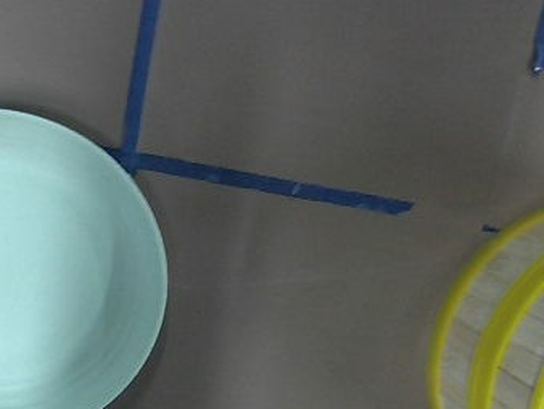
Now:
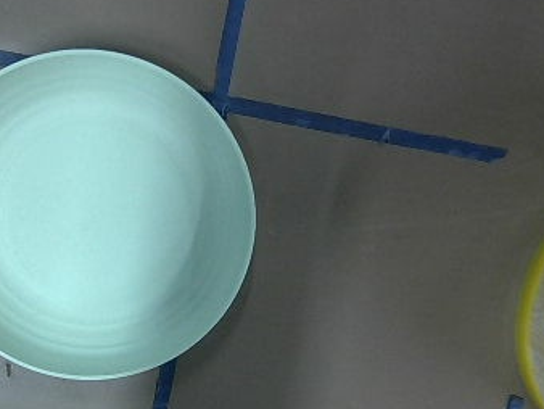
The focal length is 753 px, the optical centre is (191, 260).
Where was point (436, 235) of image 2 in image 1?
[348, 286]
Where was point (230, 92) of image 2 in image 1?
[138, 149]
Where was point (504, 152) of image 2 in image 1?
[410, 205]
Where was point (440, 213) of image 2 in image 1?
[350, 264]
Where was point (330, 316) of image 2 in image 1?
[245, 368]
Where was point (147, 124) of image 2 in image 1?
[53, 181]
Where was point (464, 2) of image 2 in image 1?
[368, 59]
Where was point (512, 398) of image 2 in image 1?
out of view
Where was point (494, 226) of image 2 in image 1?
[403, 276]
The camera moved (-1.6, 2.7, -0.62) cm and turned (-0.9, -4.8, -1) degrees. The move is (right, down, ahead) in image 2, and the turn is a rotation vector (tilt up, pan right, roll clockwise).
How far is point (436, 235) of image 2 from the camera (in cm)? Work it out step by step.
In image 1: (348, 286)
Lens distortion: small
With the camera's turn undone = (348, 286) rotated by (0.9, 4.8, 1) degrees = (415, 278)
Disparity in y = 278 - 235 = 43 px
Pixels from centre = 278 - 260 = 18 px
Depth = (focal length * move down - pixels from centre * move ahead) / disparity = (753 * 2.7 - 18 * (-0.62)) / 43 = (2033.1 - (-11.16)) / 43 = 2044.26 / 43 = 47.5 cm
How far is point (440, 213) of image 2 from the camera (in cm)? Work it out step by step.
In image 1: (350, 264)
Lens distortion: small
With the camera's turn undone = (350, 264) rotated by (0.9, 4.8, 1) degrees = (417, 256)
Disparity in y = 256 - 213 = 43 px
Pixels from centre = 256 - 260 = -4 px
Depth = (focal length * move down - pixels from centre * move ahead) / disparity = (753 * 2.7 - (-4) * (-0.62)) / 43 = (2033.1 - 2.48) / 43 = 2030.62 / 43 = 47.2 cm
